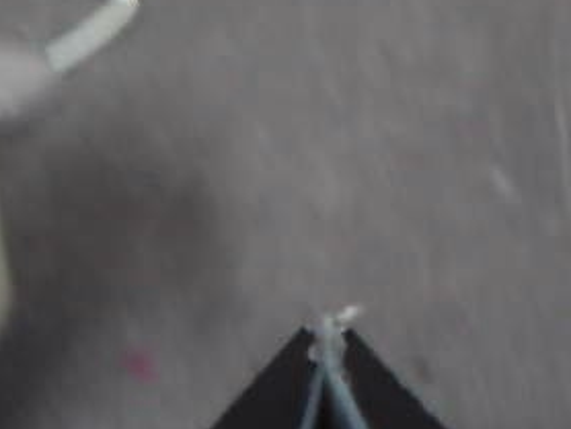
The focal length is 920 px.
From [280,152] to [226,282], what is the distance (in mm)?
91

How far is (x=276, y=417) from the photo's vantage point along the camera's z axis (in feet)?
0.33

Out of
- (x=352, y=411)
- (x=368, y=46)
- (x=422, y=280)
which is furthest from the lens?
(x=368, y=46)

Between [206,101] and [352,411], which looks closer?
[352,411]

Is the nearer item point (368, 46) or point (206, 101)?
point (206, 101)

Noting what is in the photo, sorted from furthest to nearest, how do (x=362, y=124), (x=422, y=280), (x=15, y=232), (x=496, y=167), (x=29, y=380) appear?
(x=362, y=124)
(x=496, y=167)
(x=15, y=232)
(x=422, y=280)
(x=29, y=380)

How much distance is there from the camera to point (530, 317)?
0.32 meters

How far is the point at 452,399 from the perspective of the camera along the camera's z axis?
290mm

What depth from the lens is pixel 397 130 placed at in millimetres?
424

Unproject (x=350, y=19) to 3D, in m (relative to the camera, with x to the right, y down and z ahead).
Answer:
(0.037, -0.112, 0.525)

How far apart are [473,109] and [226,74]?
0.12 m

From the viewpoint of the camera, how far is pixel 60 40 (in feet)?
1.64

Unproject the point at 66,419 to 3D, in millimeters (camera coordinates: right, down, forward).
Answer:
(-65, 61, 284)

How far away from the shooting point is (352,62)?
480mm

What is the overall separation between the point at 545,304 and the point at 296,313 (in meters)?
0.09

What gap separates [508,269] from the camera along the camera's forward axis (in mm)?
342

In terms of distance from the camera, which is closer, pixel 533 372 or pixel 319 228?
pixel 533 372

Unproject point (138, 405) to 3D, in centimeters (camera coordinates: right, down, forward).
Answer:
(-4.4, 5.8, 28.9)

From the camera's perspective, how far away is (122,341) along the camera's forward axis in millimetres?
312

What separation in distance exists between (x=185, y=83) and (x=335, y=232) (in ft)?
0.47

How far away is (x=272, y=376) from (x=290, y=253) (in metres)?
0.24

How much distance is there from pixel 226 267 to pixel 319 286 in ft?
0.12

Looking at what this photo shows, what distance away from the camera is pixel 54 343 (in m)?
0.31
